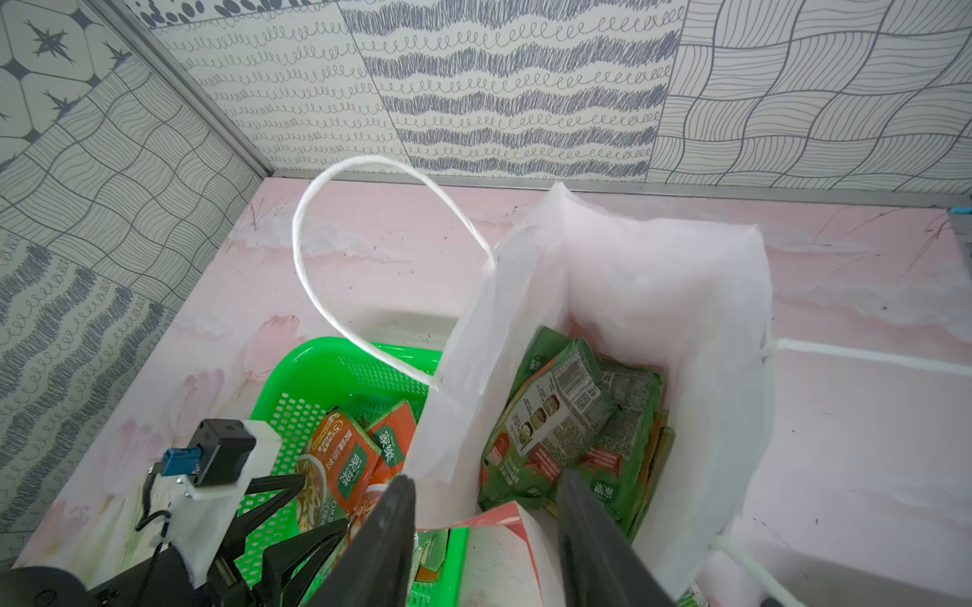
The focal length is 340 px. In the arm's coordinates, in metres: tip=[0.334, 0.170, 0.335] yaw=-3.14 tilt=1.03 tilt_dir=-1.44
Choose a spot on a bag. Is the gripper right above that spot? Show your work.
Bag: at (659, 287)
Going straight down, the gripper lands at: (542, 513)
Error right in the image ≈ 0.100 m
Error up in the image ≈ 0.121 m
Image right, in the arm's axes = (cos(yaw), sin(yaw)) = (cos(-3.14), sin(-3.14)) = (-1.000, -0.002)
Image up, in the arm's axes = (-sin(yaw), cos(yaw)) = (0.002, -1.000)
Move = error right × image right + error up × image up = 0.100 × (-1.000, -0.002) + 0.121 × (0.002, -1.000) = (-0.100, -0.121) m
Goal = tip + move = (0.334, 0.170) + (-0.100, -0.121) = (0.234, 0.049) m
Length of the move = √((-0.100)² + (-0.121)²) = 0.157 m
Lined up (within 0.02 m)? 0.157 ≥ 0.02, so no
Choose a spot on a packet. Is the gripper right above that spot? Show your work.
Packet: at (339, 460)
Going straight down, the gripper lands at: (542, 513)
Error right in the image ≈ -0.212 m
Error up in the image ≈ 0.043 m
Image right, in the arm's axes = (cos(yaw), sin(yaw)) = (cos(-3.14), sin(-3.14)) = (-1.000, -0.002)
Image up, in the arm's axes = (-sin(yaw), cos(yaw)) = (0.002, -1.000)
Move = error right × image right + error up × image up = -0.212 × (-1.000, -0.002) + 0.043 × (0.002, -1.000) = (0.212, -0.043) m
Goal = tip + move = (0.334, 0.170) + (0.212, -0.043) = (0.546, 0.127) m
Length of the move = √(0.212² + (-0.043)²) = 0.216 m
Lined up (within 0.02 m)? 0.216 ≥ 0.02, so no
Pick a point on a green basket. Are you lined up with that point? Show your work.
Green basket: at (325, 376)
Going straight down, the gripper lands at: (542, 513)
Error right in the image ≈ -0.257 m
Error up in the image ≈ 0.136 m
Image right, in the arm's axes = (cos(yaw), sin(yaw)) = (cos(-3.14), sin(-3.14)) = (-1.000, -0.002)
Image up, in the arm's axes = (-sin(yaw), cos(yaw)) = (0.002, -1.000)
Move = error right × image right + error up × image up = -0.257 × (-1.000, -0.002) + 0.136 × (0.002, -1.000) = (0.257, -0.135) m
Goal = tip + move = (0.334, 0.170) + (0.257, -0.135) = (0.591, 0.035) m
Length of the move = √(0.257² + (-0.135)²) = 0.290 m
Lined up (within 0.02 m)? 0.290 ≥ 0.02, so no
